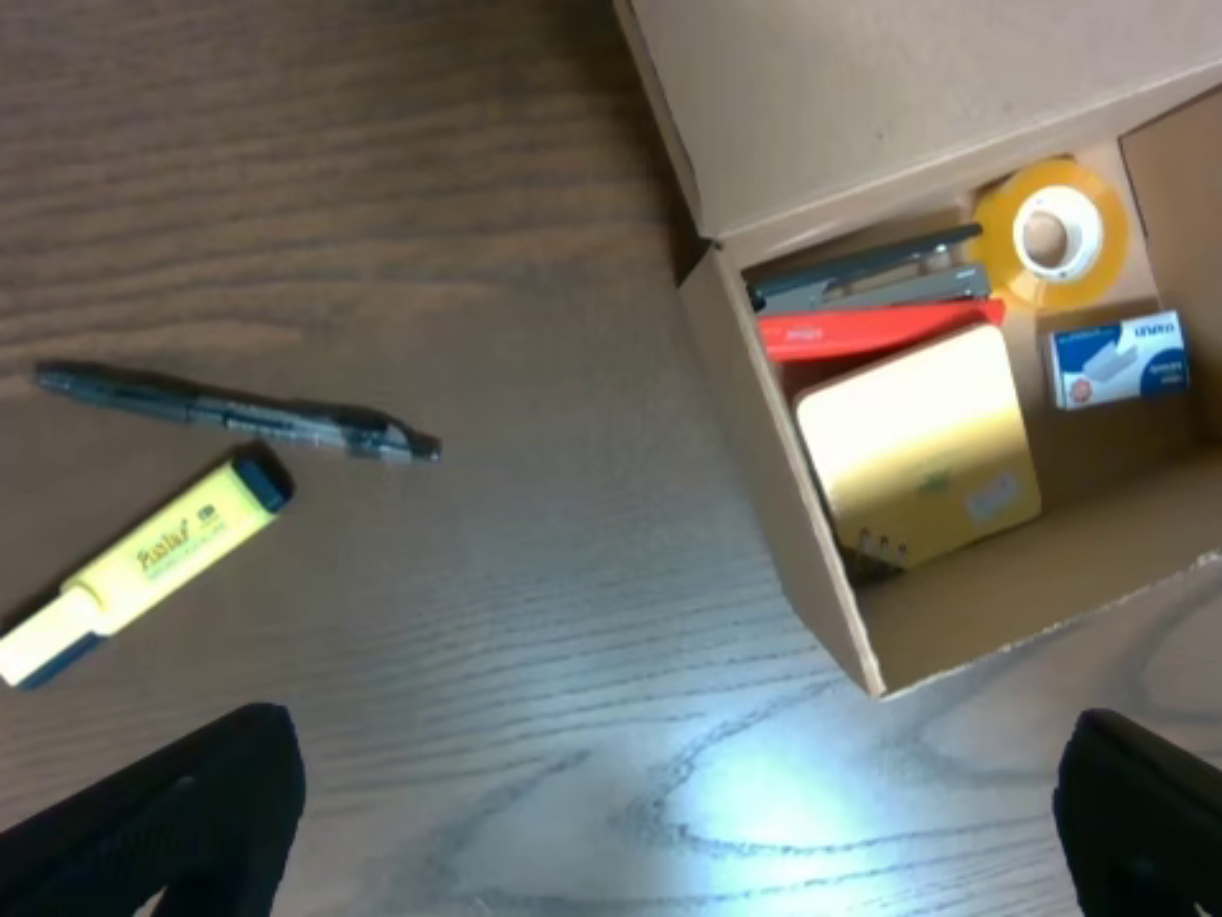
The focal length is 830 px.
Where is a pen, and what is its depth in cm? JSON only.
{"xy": [235, 411], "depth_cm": 29.6}
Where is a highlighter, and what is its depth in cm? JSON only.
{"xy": [136, 566], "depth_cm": 29.1}
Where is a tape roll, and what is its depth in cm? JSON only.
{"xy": [1057, 230], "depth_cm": 31.6}
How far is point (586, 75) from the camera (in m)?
0.307
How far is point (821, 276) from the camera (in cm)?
30.1
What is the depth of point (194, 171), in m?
0.296
